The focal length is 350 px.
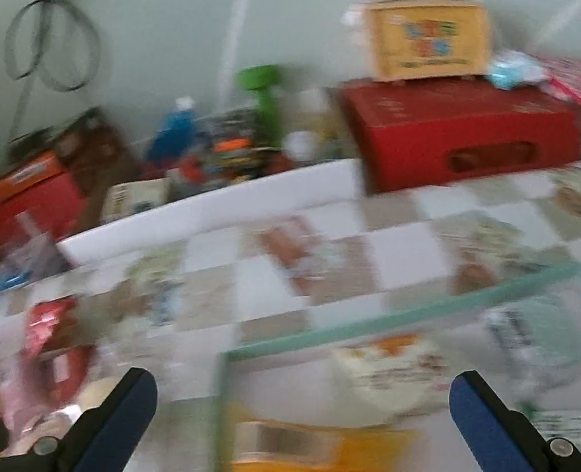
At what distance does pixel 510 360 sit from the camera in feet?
0.610

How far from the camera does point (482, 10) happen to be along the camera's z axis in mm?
420

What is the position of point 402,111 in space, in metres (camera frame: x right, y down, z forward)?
(0.150, -0.172, 0.442)

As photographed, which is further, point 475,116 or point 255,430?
point 475,116

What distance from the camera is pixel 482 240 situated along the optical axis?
284mm

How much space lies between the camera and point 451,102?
1.452 ft

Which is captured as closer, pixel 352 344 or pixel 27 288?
pixel 352 344

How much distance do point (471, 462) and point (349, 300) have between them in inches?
6.20

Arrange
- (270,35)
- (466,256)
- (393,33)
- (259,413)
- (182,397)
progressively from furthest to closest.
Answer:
1. (270,35)
2. (393,33)
3. (466,256)
4. (182,397)
5. (259,413)

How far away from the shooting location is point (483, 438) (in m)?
0.072

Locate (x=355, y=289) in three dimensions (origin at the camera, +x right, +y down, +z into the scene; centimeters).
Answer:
(5.3, 4.4, 28.3)

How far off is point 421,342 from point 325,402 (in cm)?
7.5

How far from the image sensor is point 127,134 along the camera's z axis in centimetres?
65.5

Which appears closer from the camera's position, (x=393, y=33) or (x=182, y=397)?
(x=182, y=397)

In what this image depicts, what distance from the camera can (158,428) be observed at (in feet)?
0.742

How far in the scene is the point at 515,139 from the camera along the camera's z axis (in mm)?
401

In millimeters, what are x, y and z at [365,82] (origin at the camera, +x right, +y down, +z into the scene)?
(128, -268, 565)

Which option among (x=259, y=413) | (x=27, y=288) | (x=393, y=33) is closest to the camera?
(x=259, y=413)

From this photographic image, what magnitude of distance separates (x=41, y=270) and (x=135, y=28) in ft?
1.510

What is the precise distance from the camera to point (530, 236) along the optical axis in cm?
27.3

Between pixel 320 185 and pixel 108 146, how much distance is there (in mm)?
469

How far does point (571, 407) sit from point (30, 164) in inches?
29.66

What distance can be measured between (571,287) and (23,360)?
19.98 inches
